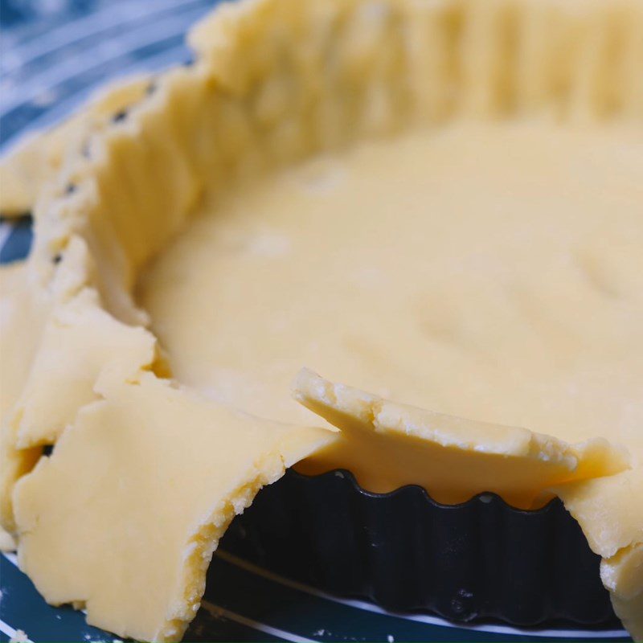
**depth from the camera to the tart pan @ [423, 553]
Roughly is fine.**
13 inches

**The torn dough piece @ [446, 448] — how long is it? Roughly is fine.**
3 inches

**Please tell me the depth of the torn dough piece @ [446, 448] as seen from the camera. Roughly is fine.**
12 inches

